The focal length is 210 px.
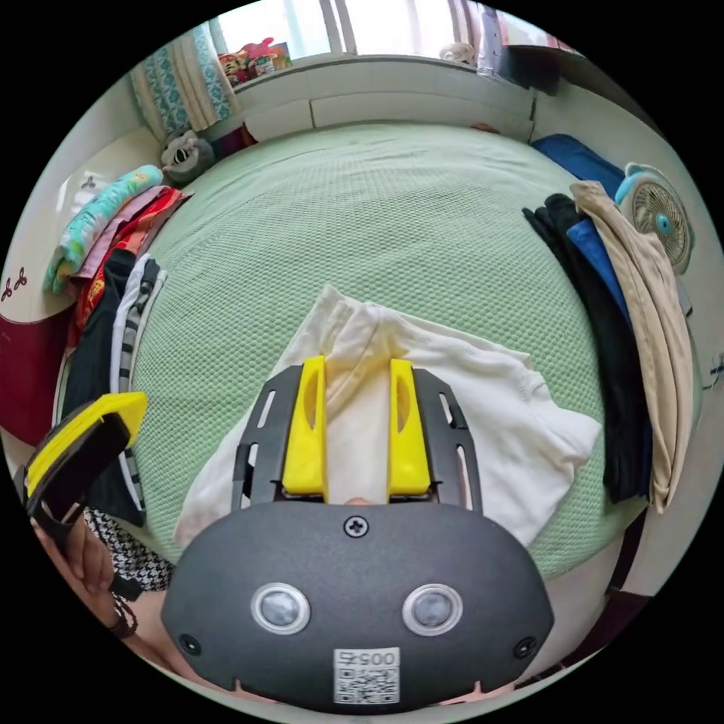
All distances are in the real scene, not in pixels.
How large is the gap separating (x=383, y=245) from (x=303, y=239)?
101 millimetres

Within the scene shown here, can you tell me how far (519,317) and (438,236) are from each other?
131mm

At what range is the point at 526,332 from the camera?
162mm

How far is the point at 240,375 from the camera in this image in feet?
0.581

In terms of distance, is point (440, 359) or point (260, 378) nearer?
point (440, 359)

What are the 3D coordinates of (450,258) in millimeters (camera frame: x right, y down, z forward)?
(92, -116, 198)

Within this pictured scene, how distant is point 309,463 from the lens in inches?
2.56

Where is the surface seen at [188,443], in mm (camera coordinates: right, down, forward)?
(-178, 78, 160)

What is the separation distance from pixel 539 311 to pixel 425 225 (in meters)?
0.167

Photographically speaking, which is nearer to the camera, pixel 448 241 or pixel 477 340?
pixel 477 340

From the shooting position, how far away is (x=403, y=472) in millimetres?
63

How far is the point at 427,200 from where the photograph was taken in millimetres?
242

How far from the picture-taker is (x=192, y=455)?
0.514 feet

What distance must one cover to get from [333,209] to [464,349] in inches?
10.31

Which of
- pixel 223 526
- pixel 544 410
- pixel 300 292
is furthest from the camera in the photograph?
pixel 300 292

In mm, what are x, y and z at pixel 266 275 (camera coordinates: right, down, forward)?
(-113, -105, 215)

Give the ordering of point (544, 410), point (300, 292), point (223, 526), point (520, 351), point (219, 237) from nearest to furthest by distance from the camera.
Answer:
point (223, 526), point (544, 410), point (520, 351), point (300, 292), point (219, 237)

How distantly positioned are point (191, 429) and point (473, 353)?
10.52 inches

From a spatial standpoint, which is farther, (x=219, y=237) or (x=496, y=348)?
(x=219, y=237)

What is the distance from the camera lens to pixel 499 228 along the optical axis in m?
0.215

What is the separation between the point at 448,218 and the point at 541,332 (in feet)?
0.615

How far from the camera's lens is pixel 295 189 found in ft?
0.968

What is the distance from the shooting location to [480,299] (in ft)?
0.582
